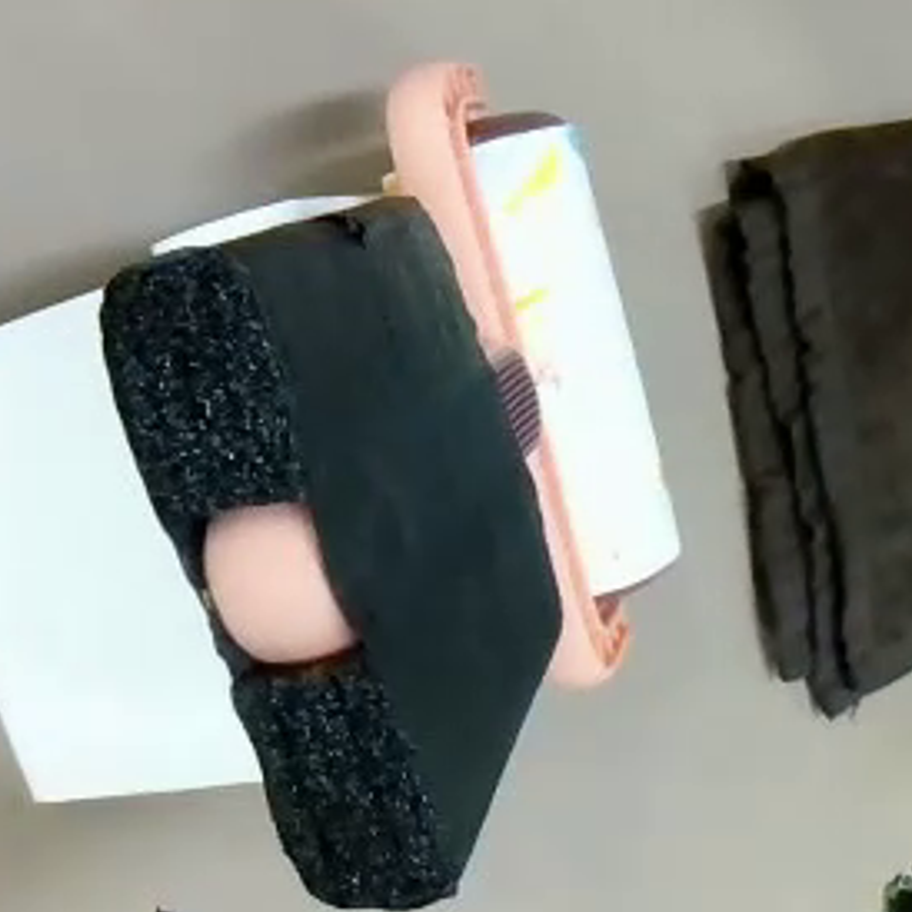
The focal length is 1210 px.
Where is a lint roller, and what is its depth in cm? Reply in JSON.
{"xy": [497, 184], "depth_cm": 24.0}
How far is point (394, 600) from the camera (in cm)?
14.3
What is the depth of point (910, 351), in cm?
36.0
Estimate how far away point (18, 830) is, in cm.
26.2
